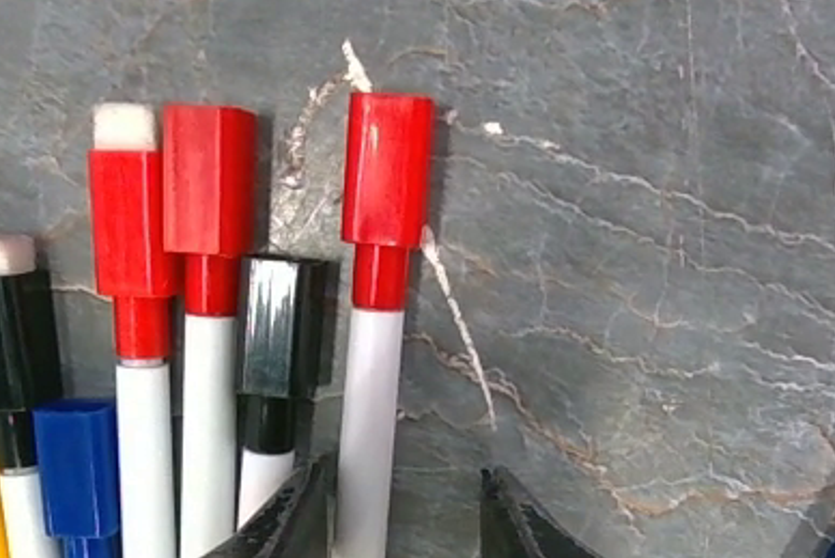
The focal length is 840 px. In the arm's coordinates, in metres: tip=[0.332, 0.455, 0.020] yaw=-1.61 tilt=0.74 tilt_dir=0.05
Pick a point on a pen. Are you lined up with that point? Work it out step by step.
Pen: at (392, 123)
Going straight down, the gripper lands at: (403, 494)
Gap right in the image ~ 0.000 m
Gap up in the image ~ 0.062 m
Image right, in the arm's axes = (cos(yaw), sin(yaw)) = (cos(-1.61), sin(-1.61)) = (-0.039, -0.999)
Image up, in the arm's axes = (-sin(yaw), cos(yaw)) = (0.999, -0.039)
Move = gap right * image right + gap up * image up = 0.000 * (-0.039, -0.999) + 0.062 * (0.999, -0.039) = (0.062, -0.002) m
New position = tip + move = (0.332, 0.455) + (0.062, -0.002) = (0.394, 0.453) m
Distance to move = sqrt(0.062**2 + (-0.002)**2) = 0.062 m
Lined up (within 0.02 m)? 0.062 >= 0.02, so no
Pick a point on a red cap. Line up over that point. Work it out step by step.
Red cap: at (209, 141)
Going straight down, the gripper lands at: (403, 494)
Gap right in the image ~ -0.029 m
Gap up in the image ~ 0.060 m
Image right, in the arm's axes = (cos(yaw), sin(yaw)) = (cos(-1.61), sin(-1.61)) = (-0.039, -0.999)
Image up, in the arm's axes = (-sin(yaw), cos(yaw)) = (0.999, -0.039)
Move = gap right * image right + gap up * image up = -0.029 * (-0.039, -0.999) + 0.060 * (0.999, -0.039) = (0.061, 0.027) m
New position = tip + move = (0.332, 0.455) + (0.061, 0.027) = (0.393, 0.482) m
Distance to move = sqrt(0.061**2 + 0.027**2) = 0.067 m
Lined up before the move (within 0.02 m)? 0.067 >= 0.02, so no
